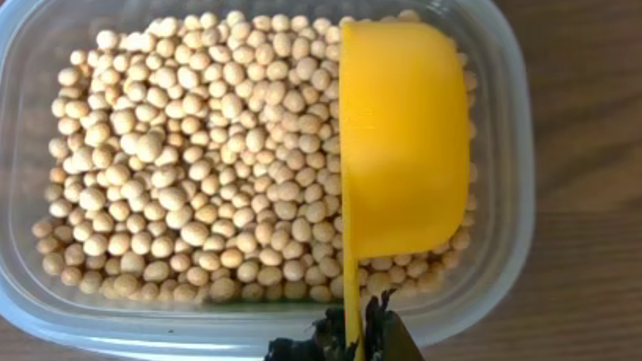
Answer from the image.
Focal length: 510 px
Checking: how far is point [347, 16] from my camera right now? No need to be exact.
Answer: Around 17 centimeters.
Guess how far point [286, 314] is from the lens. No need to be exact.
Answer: Around 15 centimeters.
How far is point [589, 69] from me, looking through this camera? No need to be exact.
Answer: Around 23 centimeters.
